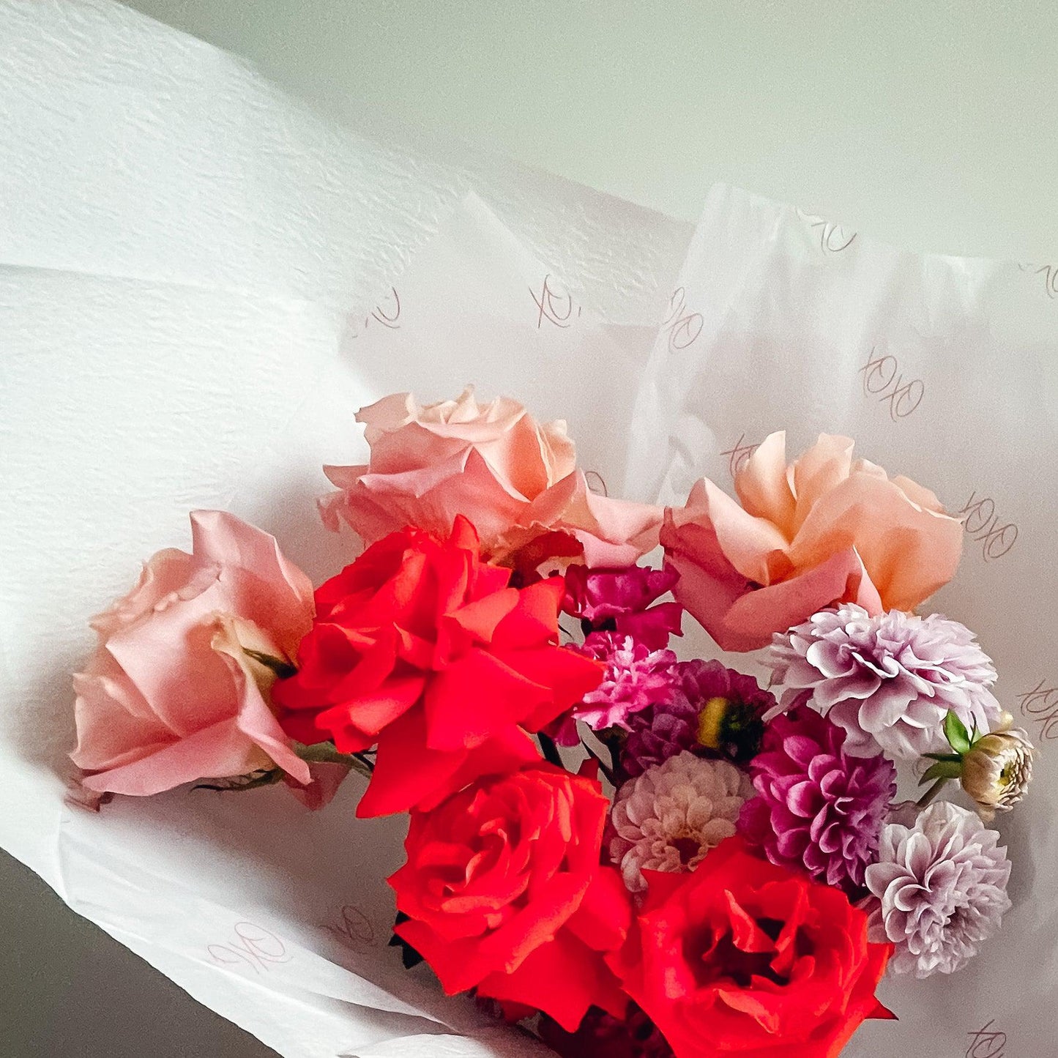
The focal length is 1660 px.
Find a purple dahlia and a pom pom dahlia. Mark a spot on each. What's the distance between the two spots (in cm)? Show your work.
Purple dahlia: at (817, 801), depth: about 46.5 cm
Pom pom dahlia: at (887, 677), depth: about 45.1 cm
Offset across the image: about 4.0 cm
Depth offset = 46.5 - 45.1 = 1.4 cm
Total distance = sqrt(offset across the image^2 + depth offset^2) = sqrt(4.0^2 + 1.4^2) = 4.2 cm
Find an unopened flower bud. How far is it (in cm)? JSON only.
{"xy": [998, 770], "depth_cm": 45.6}
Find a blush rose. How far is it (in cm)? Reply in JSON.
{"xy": [482, 485], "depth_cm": 50.4}
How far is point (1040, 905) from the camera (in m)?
0.49
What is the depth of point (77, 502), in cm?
53.3
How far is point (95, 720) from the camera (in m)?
0.50
